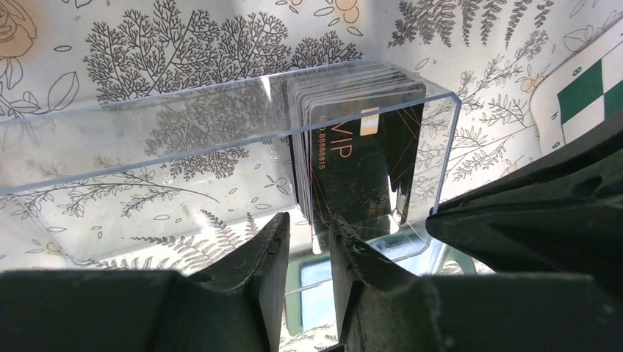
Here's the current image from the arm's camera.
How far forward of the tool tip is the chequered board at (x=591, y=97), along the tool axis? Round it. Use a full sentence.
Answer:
The forward offset of the chequered board at (x=591, y=97) from the gripper's fingertips along the approach axis is 0.12 m.
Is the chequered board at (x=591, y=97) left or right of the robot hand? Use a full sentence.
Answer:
The lateral correction needed for the chequered board at (x=591, y=97) is to the right.
